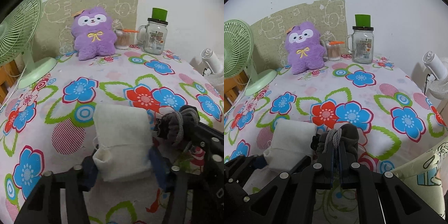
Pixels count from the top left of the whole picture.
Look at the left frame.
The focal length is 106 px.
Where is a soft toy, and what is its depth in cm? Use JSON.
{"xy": [93, 32], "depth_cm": 21.5}
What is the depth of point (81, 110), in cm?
15.6
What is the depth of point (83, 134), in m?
0.133
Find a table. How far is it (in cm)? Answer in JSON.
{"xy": [117, 72], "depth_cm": 22.3}
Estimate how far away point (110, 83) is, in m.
0.198
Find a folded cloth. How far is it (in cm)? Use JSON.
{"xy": [122, 138], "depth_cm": 10.5}
